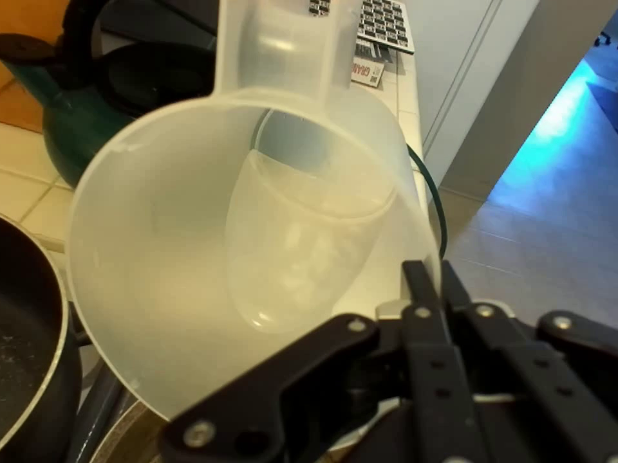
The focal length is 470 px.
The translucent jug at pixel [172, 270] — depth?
about 211 mm

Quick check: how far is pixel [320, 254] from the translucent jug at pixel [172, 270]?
about 66 mm

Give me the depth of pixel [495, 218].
about 2283 mm

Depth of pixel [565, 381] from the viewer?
about 89 mm

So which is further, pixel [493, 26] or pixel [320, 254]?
pixel [493, 26]

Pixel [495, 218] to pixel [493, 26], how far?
about 1466 mm

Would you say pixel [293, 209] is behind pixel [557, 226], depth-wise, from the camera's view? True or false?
false

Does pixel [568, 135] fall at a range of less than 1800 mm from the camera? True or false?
false

